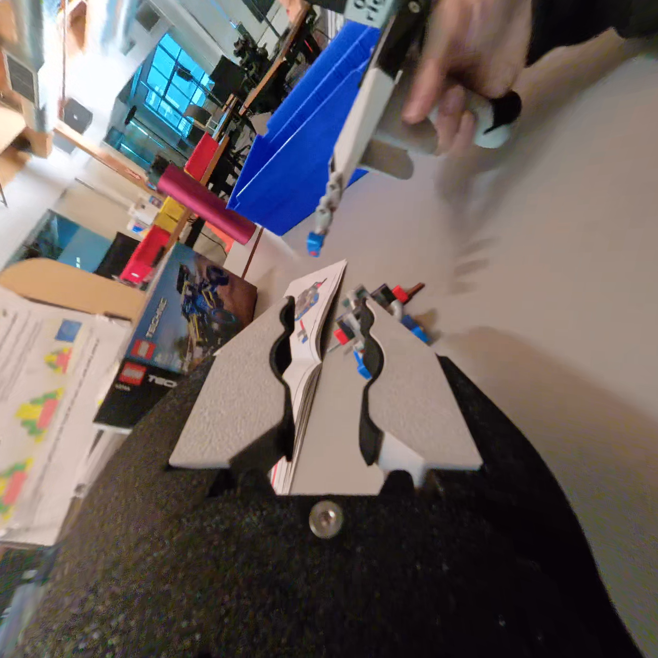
### Guess how far the grey table at pixel <534, 284> is from the lens. Tell me briefly.
It's 17.5 cm away.

### Distance from the part-built Lego model at pixel <391, 297> to the blue bin at pixel <295, 171>? Tell me briefly.
27.4 cm or so.

### Compute the depth of the part-built Lego model at pixel <391, 297> in camera coordinates. Tell me briefly.
I'd estimate 22.3 cm.

### i need the depth for the spot at <655, 557>
Tell me briefly.
Maybe 10.5 cm.

### Tell me whether the spot at <526, 328> is closer to the camera than the blue bin at pixel <295, 171>. Yes or no?
Yes

### Work out how far the spot at <478, 77> is from the grey table at pixel <534, 284>. Tell me briefly.
My estimate is 15.1 cm.

### Can you see whether the spot at <270, 568> or the spot at <538, 53> is farther from the camera? Tell me briefly.
My answer is the spot at <538, 53>.

### Find the depth of the spot at <619, 198>. Tell me briefly.
Roughly 16.2 cm from the viewpoint.

